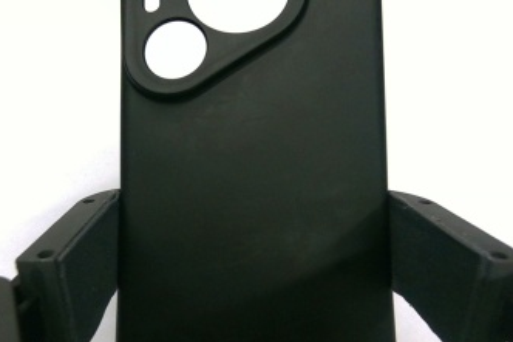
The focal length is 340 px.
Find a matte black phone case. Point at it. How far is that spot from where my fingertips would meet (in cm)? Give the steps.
Where the fingertips would meet: at (254, 205), depth ≈ 11.2 cm
Matte black phone case: at (254, 249), depth ≈ 8.3 cm
Forward = object depth - fingertip depth = 8.3 - 11.2 = -2.9 cm
Right of the fingertips ≈ -0.3 cm
Down from the fingertips ≈ 0.9 cm
Total distance = sqrt(forward^2 + right^2 + down^2) = sqrt((-2.9)^2 + (-0.3)^2 + 0.9^2) = 3.1 cm
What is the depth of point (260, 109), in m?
0.08
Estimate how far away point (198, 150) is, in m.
0.08
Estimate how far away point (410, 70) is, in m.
0.23
